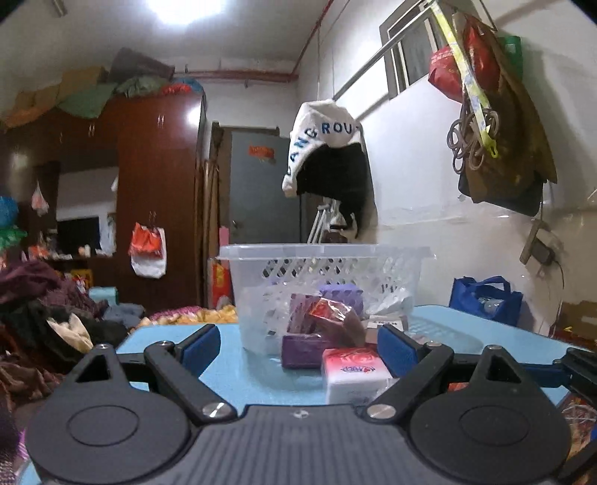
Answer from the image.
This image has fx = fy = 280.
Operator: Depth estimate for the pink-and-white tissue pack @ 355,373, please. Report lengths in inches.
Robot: Roughly 8.4 inches.
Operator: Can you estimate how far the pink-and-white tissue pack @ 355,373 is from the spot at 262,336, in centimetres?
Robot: Close to 13.9 centimetres.
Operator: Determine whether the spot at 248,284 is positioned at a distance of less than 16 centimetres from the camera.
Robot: no
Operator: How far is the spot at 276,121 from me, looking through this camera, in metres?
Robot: Around 2.956 metres.
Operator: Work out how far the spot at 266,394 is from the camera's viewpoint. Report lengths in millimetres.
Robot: 233 millimetres, roughly.
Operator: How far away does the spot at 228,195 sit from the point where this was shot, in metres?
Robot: It's 2.734 metres away.
